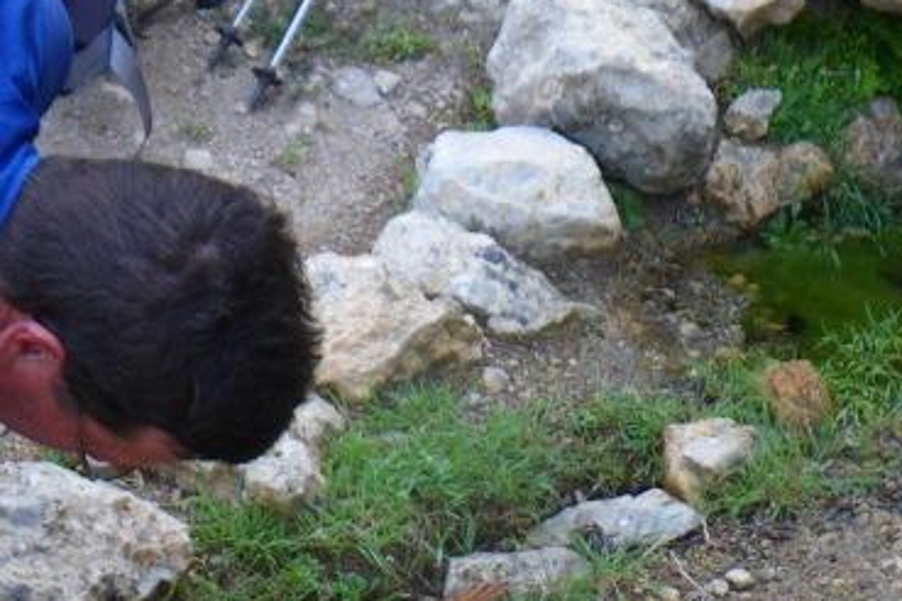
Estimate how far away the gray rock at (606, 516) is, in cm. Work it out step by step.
Edges: (529, 543), (699, 513)
True size ≈ 36.3 cm
Apparent size = √((699 - 529)² + (543 - 513)²) = 173 px
Focal length ≈ 1950 px
Distance = focal length · true size / apparent size = 1950 · 36.3 / 173 = 409.2 cm
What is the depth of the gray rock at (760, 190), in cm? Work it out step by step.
Edges: (704, 179), (832, 179)
True size ≈ 35.9 cm
Apparent size = 832 - 704 = 128 px
Distance = focal length · true size / apparent size = 1950 · 35.9 / 128 = 546.9 cm
